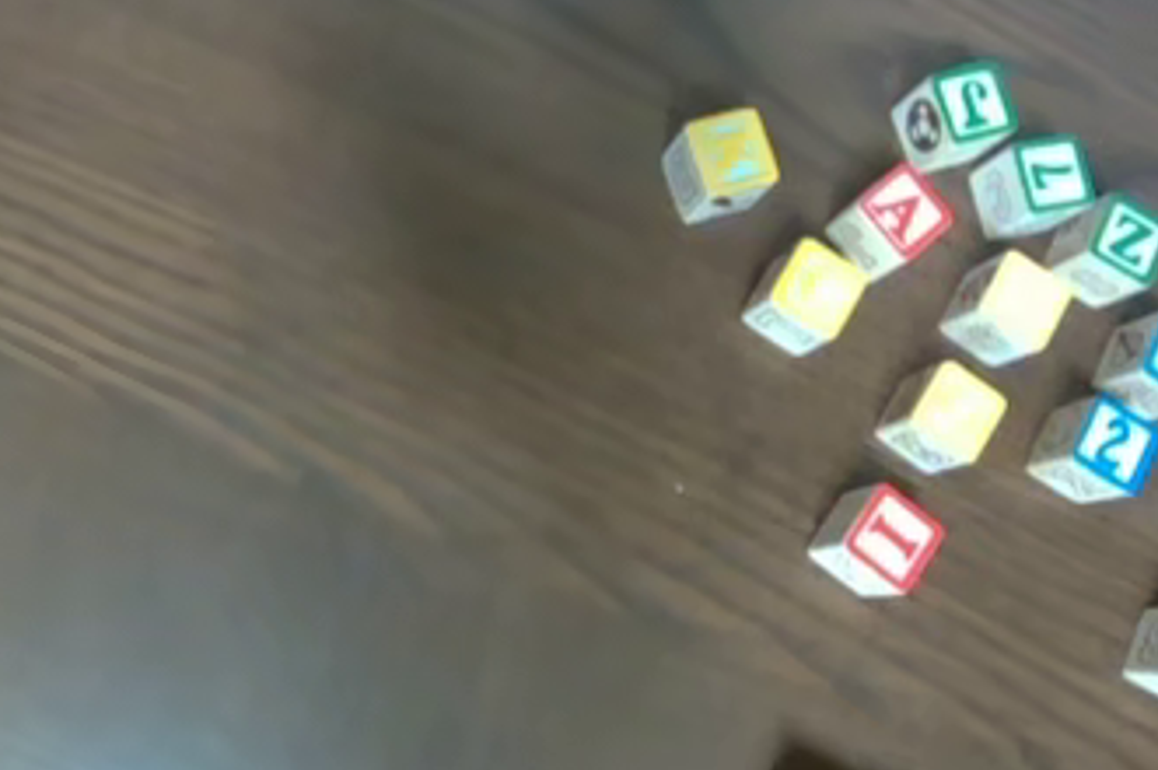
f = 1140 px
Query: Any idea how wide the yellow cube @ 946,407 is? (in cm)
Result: 3.7 cm
